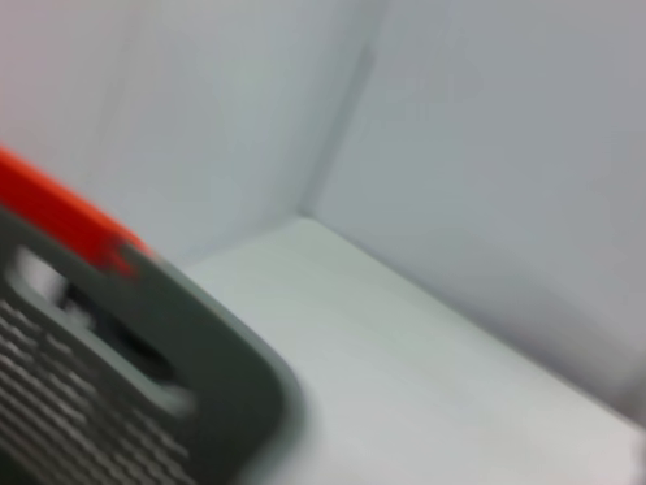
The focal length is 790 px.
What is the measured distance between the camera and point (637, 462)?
2.465 feet

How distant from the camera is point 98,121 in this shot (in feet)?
1.730

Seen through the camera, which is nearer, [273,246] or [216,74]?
[216,74]

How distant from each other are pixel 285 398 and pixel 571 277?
22.35 inches

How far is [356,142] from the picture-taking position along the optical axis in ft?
2.862

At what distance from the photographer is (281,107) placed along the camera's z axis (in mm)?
745

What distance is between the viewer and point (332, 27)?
749 mm

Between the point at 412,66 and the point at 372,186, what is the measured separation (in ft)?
0.451

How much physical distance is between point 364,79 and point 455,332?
0.928 ft

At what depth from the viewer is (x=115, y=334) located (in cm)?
39.9

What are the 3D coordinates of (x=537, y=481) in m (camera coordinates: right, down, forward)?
(0.174, 0.195, 0.664)

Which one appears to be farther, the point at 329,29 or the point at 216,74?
the point at 329,29

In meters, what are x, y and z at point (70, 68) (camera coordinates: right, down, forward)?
(-0.154, -0.107, 0.480)

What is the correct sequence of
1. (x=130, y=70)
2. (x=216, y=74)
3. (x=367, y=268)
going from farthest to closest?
(x=367, y=268) → (x=216, y=74) → (x=130, y=70)

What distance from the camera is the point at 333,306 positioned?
2.497 ft

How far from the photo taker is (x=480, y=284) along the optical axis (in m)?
0.861

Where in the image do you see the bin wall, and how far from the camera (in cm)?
(77, 355), 39.3 cm

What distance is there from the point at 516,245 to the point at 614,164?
0.124 metres
